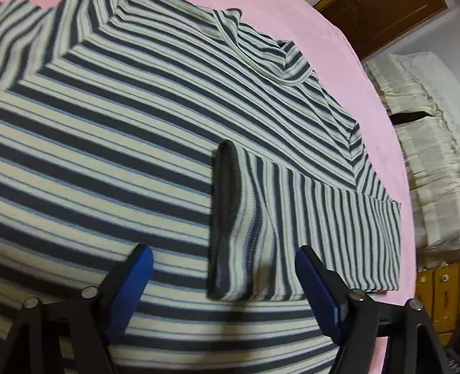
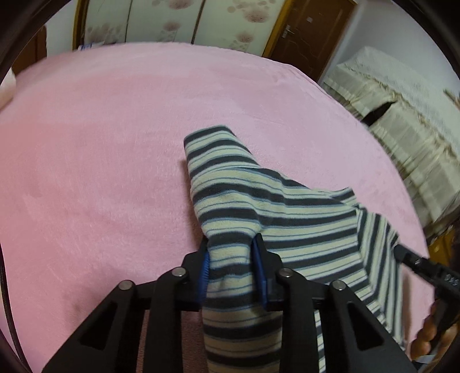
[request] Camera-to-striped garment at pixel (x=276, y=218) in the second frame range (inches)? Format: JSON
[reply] {"value_in": 6.0}
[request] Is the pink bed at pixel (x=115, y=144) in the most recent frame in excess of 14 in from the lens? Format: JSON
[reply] {"value": false}
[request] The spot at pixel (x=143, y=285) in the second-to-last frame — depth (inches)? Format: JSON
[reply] {"value_in": 3.4}
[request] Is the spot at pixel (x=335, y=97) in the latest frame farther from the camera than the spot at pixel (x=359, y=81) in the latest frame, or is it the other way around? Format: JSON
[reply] {"value": "spot at pixel (x=335, y=97) in the latest frame"}
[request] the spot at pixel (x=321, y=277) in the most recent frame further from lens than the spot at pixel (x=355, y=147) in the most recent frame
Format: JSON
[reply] {"value": false}
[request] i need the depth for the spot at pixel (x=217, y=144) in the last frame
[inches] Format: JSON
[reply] {"value_in": 6.5}
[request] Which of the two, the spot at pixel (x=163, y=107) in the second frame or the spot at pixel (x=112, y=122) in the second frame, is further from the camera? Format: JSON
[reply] {"value": "spot at pixel (x=163, y=107) in the second frame"}
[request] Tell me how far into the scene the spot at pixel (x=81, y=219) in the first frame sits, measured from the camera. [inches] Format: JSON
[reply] {"value_in": 3.3}
